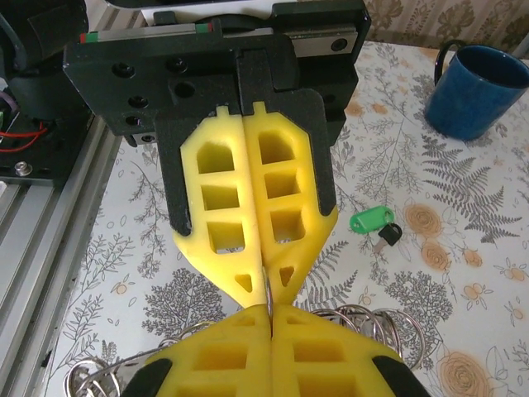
### To land on the blue mug, should the keys move up or down on screen?
up

### which direction does the blue mug need to be dragged to reach the keys, right or left?
left

